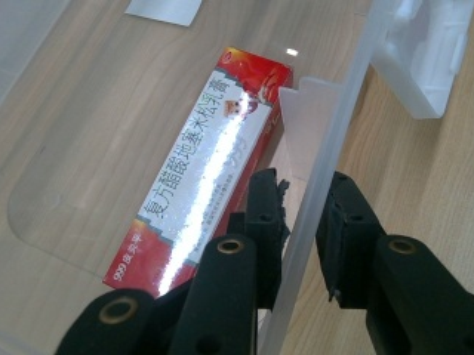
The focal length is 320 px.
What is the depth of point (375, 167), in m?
0.186
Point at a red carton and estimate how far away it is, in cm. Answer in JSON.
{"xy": [194, 197], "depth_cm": 16.3}
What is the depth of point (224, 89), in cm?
17.7
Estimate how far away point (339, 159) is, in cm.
18.9
